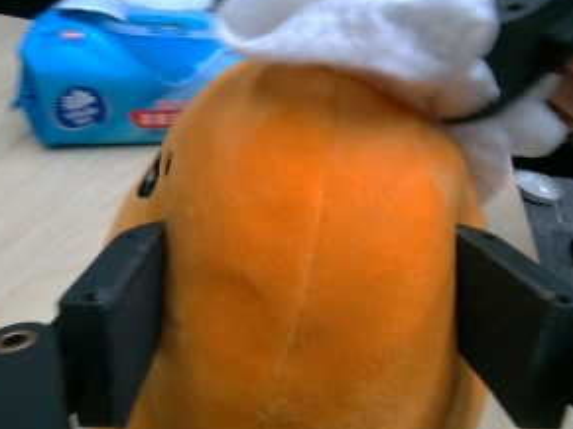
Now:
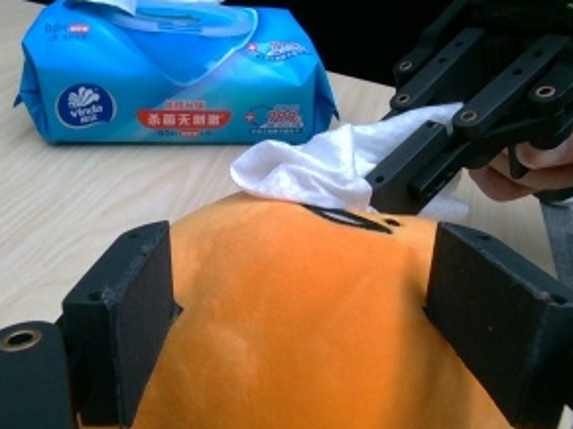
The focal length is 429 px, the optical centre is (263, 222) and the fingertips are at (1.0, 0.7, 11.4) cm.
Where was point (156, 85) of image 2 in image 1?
[148, 86]
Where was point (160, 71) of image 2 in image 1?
[151, 73]
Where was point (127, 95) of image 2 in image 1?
[120, 97]
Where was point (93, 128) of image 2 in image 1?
[88, 130]
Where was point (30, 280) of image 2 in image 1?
[33, 271]
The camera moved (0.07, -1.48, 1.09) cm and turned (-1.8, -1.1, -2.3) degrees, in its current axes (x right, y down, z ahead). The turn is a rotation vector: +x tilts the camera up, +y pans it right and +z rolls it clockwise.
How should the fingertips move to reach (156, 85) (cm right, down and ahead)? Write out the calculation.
Match in image 1: (148, 86)
Lens distortion: small
Without the rotation = (148, 86) rotated by (1.8, 1.1, 2.3) degrees = (161, 67)
Disparity in y = 67 − 85 = -18 px
Pixels from centre = 67 − 222 = -155 px
Depth = (focal length × move down − pixels from centre × move ahead) ÷ disparity = (429 × (-1.48) − (-155) × 1.09) ÷ (-18) = (-634.92 − (-168.95)) ÷ (-18) = -465.97 ÷ (-18) = 25.9 cm
Right of the camera = (x − centre x) × depth ÷ focal length = (156 − 263) × 25.9 ÷ 429 = -6.5 cm
Down from the camera = (y − centre y) × depth ÷ focal length = (85 − 222) × 25.9 ÷ 429 = -8.3 cm
Offset = (right, down, depth) − fingertips = (-6.5, -8.3, 25.9) − (1.0, 0.7, 11.4) = (-7.5, -9.0, 14.5) cm
Between the fingers? no
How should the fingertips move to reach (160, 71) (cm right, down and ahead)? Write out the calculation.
Match in image 1: (151, 73)
Lens distortion: small
Without the rotation = (151, 73) rotated by (1.8, 1.1, 2.3) degrees = (165, 54)
Disparity in y = 54 − 71 = -17 px
Pixels from centre = 54 − 222 = -168 px
Depth = (focal length × move down − pixels from centre × move ahead) ÷ disparity = (429 × (-1.48) − (-168) × 1.09) ÷ (-17) = (-634.92 − (-183.12)) ÷ (-17) = -451.8 ÷ (-17) = 26.6 cm
Right of the camera = (x − centre x) × depth ÷ focal length = (160 − 263) × 26.6 ÷ 429 = -6.4 cm
Down from the camera = (y − centre y) × depth ÷ focal length = (71 − 222) × 26.6 ÷ 429 = -9.4 cm
Offset = (right, down, depth) − fingertips = (-6.4, -9.4, 26.6) − (1.0, 0.7, 11.4) = (-7.4, -10.1, 15.2) cm
Between the fingers? no
